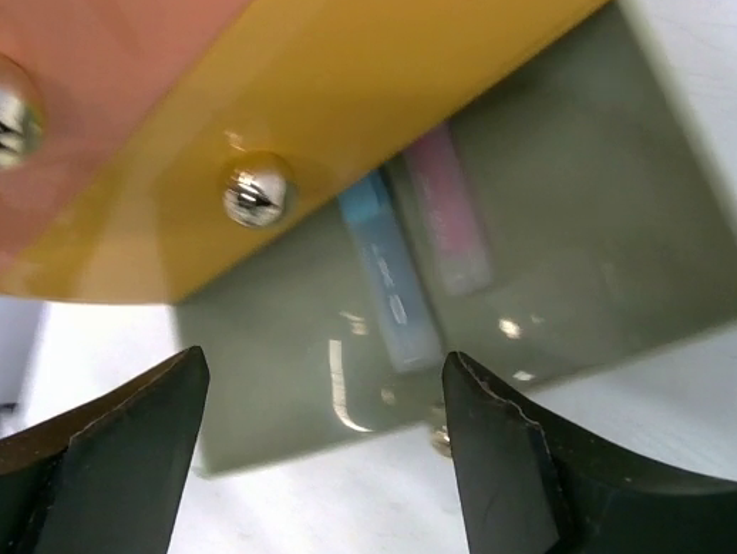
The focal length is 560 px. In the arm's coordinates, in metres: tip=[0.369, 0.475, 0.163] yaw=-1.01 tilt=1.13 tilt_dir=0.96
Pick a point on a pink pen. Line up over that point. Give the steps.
Pink pen: pixel (447, 215)
Going straight down, the gripper lands at: (511, 364)
Offset right in the image ≈ -0.018 m
Offset up in the image ≈ 0.064 m
Image right, in the arm's axes = (cos(yaw), sin(yaw)) = (cos(-1.01), sin(-1.01)) = (0.532, -0.847)
Image up, in the arm's axes = (-sin(yaw), cos(yaw)) = (0.847, 0.532)
Move = offset right * image right + offset up * image up = -0.018 * (0.532, -0.847) + 0.064 * (0.847, 0.532) = (0.045, 0.049) m
Target = tip + move = (0.369, 0.475) + (0.045, 0.049) = (0.414, 0.524) m
Distance to move = sqrt(0.045^2 + 0.049^2) = 0.067 m
Lined up already (within 0.02 m)? 0.067 >= 0.02, so no
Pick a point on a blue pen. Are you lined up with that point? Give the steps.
Blue pen: pixel (390, 278)
Going straight down, the gripper lands at: (511, 364)
Offset right in the image ≈ -0.046 m
Offset up in the image ≈ 0.038 m
Image right, in the arm's axes = (cos(yaw), sin(yaw)) = (cos(-1.01), sin(-1.01)) = (0.532, -0.847)
Image up, in the arm's axes = (-sin(yaw), cos(yaw)) = (0.847, 0.532)
Move = offset right * image right + offset up * image up = -0.046 * (0.532, -0.847) + 0.038 * (0.847, 0.532) = (0.008, 0.059) m
Target = tip + move = (0.369, 0.475) + (0.008, 0.059) = (0.377, 0.534) m
Distance to move = sqrt(0.008^2 + 0.059^2) = 0.060 m
Lined up (within 0.02 m)? 0.060 >= 0.02, so no
